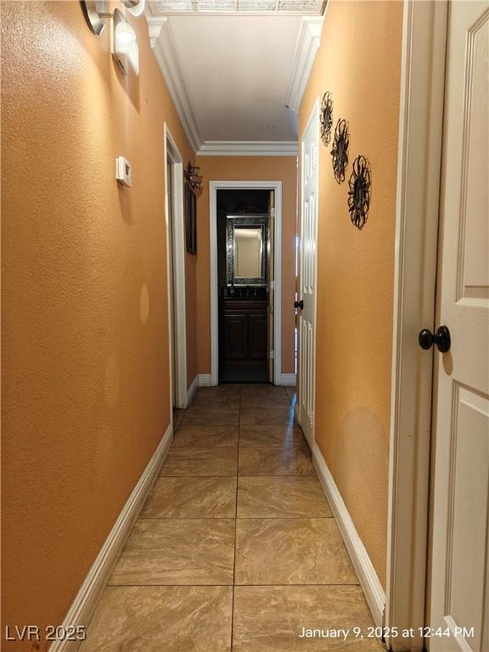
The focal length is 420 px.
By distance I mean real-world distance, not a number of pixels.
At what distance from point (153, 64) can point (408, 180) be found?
203 centimetres

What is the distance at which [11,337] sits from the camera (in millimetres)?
942

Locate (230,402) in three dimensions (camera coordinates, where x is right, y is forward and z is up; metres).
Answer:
(-0.13, 4.01, -0.73)

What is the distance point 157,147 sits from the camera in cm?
262

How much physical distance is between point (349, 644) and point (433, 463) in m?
0.64

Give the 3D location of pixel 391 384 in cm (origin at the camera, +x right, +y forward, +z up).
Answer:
(44, 126, -17)

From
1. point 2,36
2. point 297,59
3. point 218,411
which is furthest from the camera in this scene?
point 218,411

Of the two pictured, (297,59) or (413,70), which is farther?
(297,59)

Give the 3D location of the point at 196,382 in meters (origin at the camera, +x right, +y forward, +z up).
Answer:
(-0.52, 4.56, -0.61)

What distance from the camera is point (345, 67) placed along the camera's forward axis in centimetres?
183

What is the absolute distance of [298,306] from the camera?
318 cm

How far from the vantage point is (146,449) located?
89.1 inches

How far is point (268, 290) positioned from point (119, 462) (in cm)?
372

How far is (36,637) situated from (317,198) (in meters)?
2.33

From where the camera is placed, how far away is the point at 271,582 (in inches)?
61.8

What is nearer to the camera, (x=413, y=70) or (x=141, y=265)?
(x=413, y=70)

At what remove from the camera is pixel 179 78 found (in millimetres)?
2982

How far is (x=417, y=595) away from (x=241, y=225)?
5.14 meters

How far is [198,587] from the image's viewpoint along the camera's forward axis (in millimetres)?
1551

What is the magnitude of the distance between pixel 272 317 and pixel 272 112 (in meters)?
2.03

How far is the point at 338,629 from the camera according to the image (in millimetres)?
1360

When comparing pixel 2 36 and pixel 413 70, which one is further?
pixel 413 70

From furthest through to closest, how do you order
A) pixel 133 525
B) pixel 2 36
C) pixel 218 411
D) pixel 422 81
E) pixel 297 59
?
1. pixel 218 411
2. pixel 297 59
3. pixel 133 525
4. pixel 422 81
5. pixel 2 36
